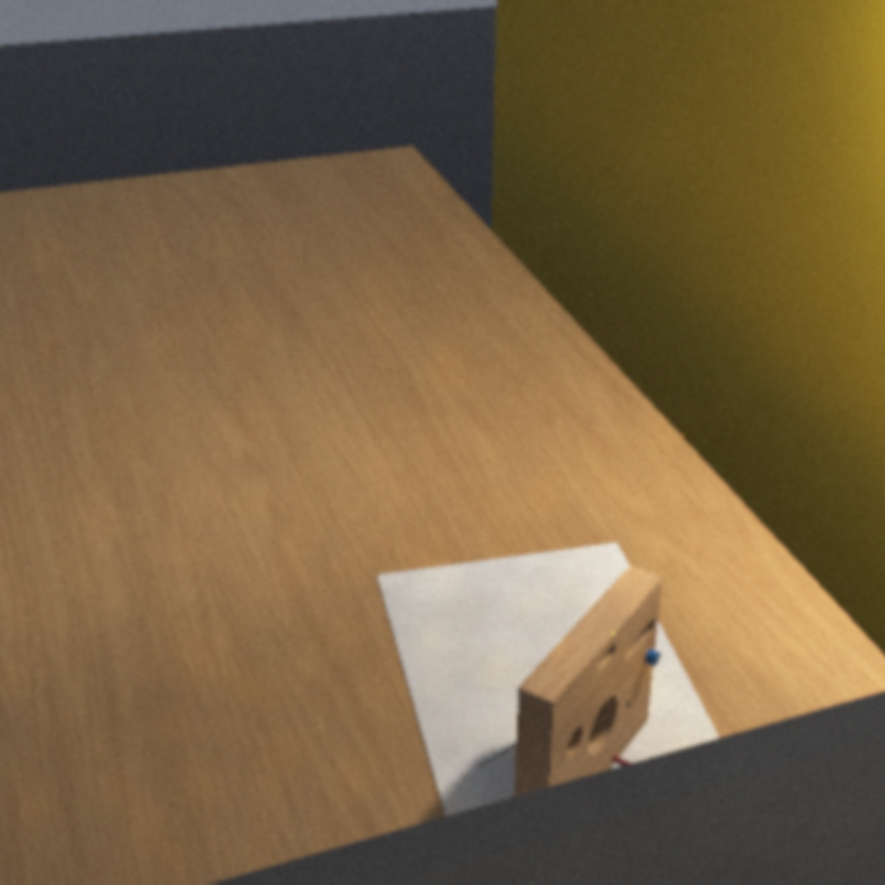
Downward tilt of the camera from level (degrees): 32 deg
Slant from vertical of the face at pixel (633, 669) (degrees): 0 deg
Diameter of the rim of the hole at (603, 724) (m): 0.049 meters
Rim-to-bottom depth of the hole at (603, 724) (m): 0.013 meters
